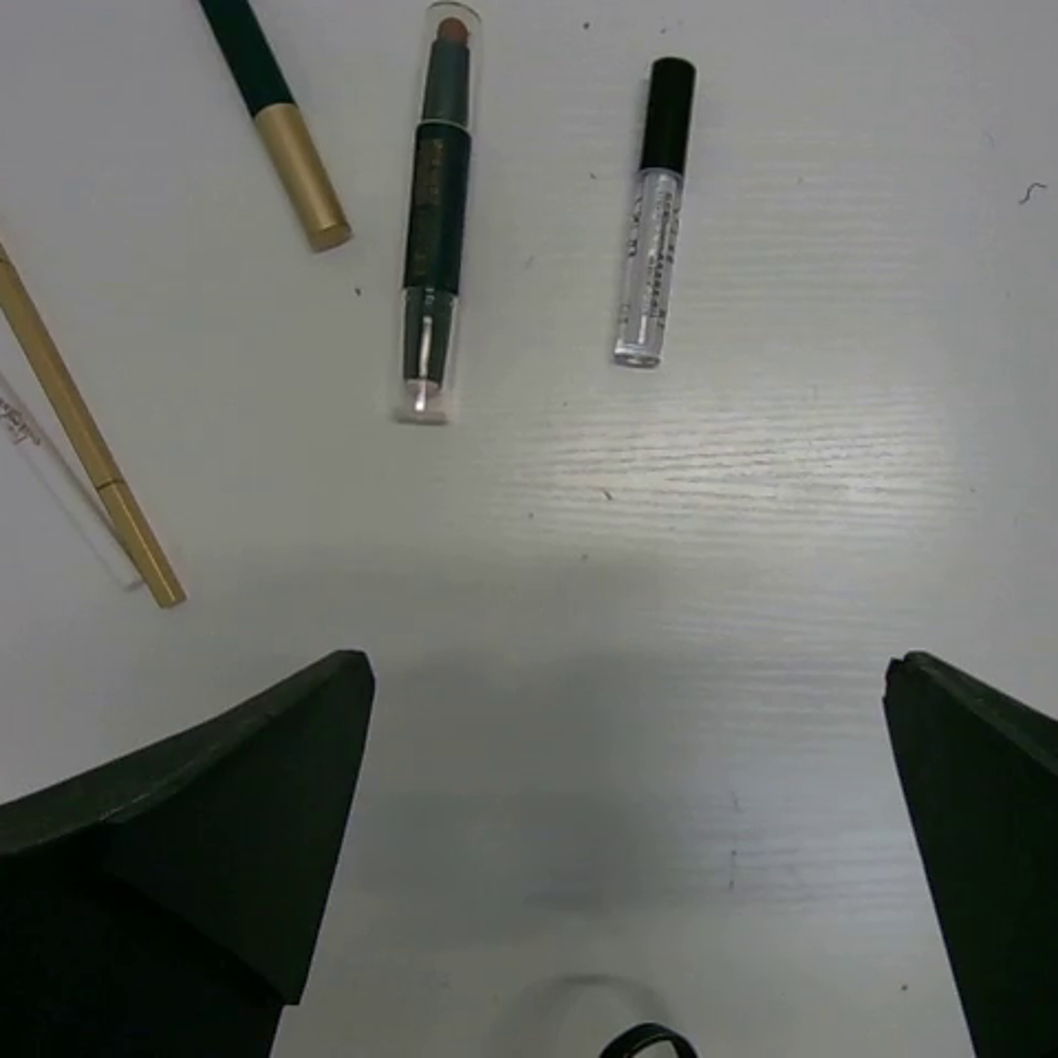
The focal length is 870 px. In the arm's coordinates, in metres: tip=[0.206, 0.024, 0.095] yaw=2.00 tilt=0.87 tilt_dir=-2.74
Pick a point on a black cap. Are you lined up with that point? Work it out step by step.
Black cap: at (668, 115)
Where the gripper would land if it went straight down: (619, 614)
Offset right in the picture: about 0.015 m
Offset up in the picture: about 0.146 m
Picture right, in the arm's axes = (cos(yaw), sin(yaw)) = (cos(2.00), sin(2.00)) = (-0.416, 0.909)
Picture up, in the arm's axes = (-sin(yaw), cos(yaw)) = (-0.909, -0.416)
Move = offset right * picture right + offset up * picture up = 0.015 * (-0.416, 0.909) + 0.146 * (-0.909, -0.416) = (-0.139, -0.047) m
Goal = tip + move = (0.206, 0.024) + (-0.139, -0.047) = (0.067, -0.023) m
Length of the move = sqrt((-0.139)^2 + (-0.047)^2) = 0.147 m
Lined up (within 0.02 m)? 0.147 >= 0.02, so no
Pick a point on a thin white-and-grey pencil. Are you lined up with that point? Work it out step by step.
Thin white-and-grey pencil: at (42, 457)
Where the gripper would land if it went straight down: (619, 614)
Offset right in the picture: about -0.170 m
Offset up in the picture: about 0.048 m
Picture right, in the arm's axes = (cos(yaw), sin(yaw)) = (cos(2.00), sin(2.00)) = (-0.416, 0.909)
Picture up, in the arm's axes = (-sin(yaw), cos(yaw)) = (-0.909, -0.416)
Move = offset right * picture right + offset up * picture up = -0.170 * (-0.416, 0.909) + 0.048 * (-0.909, -0.416) = (0.027, -0.174) m
Goal = tip + move = (0.206, 0.024) + (0.027, -0.174) = (0.233, -0.150) m
Length of the move = sqrt(0.027^2 + (-0.174)^2) = 0.176 m
Lined up (within 0.02 m)? 0.176 >= 0.02, so no
